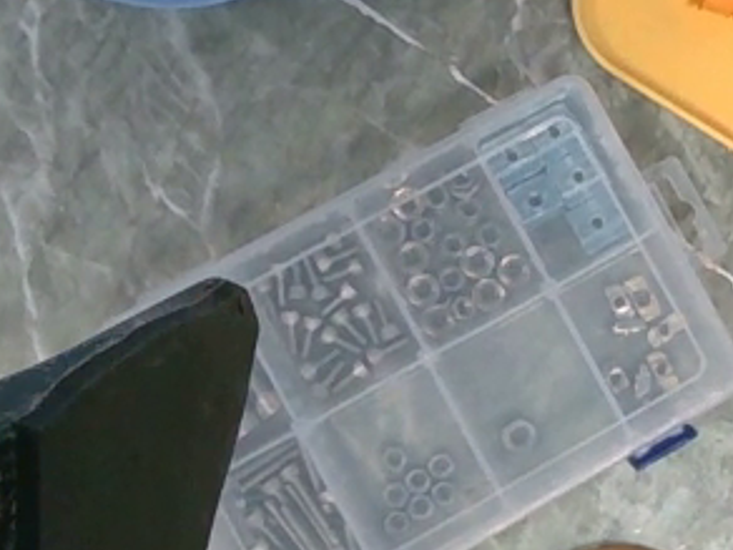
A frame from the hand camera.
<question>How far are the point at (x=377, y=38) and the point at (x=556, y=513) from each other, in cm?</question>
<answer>20.4 centimetres</answer>
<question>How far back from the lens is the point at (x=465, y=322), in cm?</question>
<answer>40.0 centimetres</answer>
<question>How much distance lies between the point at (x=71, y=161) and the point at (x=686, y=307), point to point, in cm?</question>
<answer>24.8 centimetres</answer>
